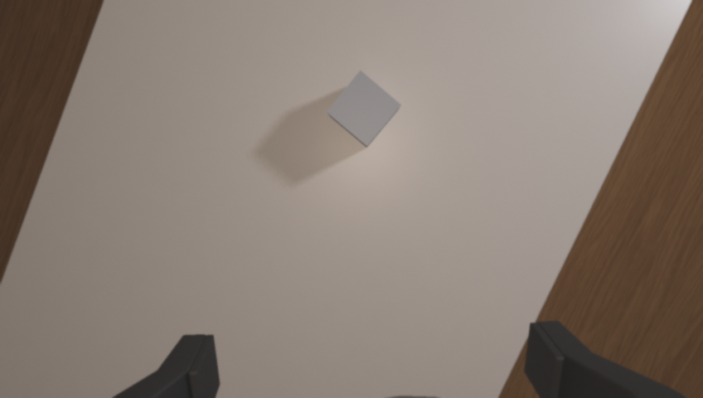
With the gripper as reference, point (x=194, y=115) sits to the left.
Relative to the jaws and in their own frame, point (x=581, y=114) is 0.232 m to the right, 0.038 m up and 0.312 m forward.
Measured along the approach axis, the fingertips are short of the cube at (x=363, y=109) by 0.281 m.
Measured in the wrist cam image, the cube at (x=363, y=109)'s vertical distance from the end effector's aim line is 0.047 m up.
In the camera picture, the jaws need to travel toward point (x=194, y=115) by going up.
